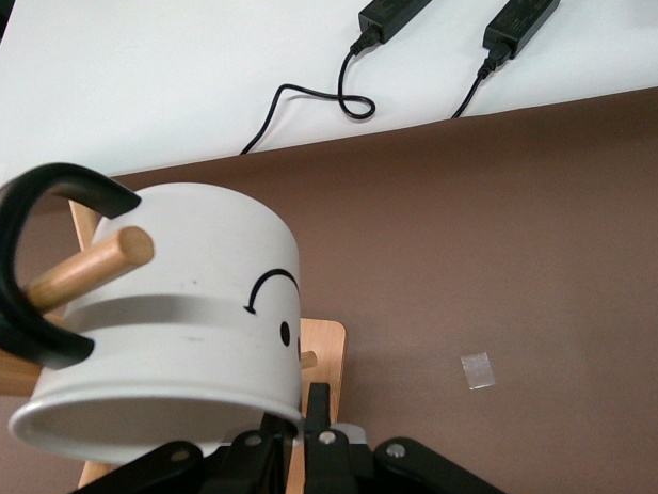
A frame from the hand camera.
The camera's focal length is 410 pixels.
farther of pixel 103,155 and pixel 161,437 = Pixel 103,155
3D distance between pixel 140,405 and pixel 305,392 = 10 in
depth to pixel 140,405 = 6 in
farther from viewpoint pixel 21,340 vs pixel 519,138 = Pixel 519,138
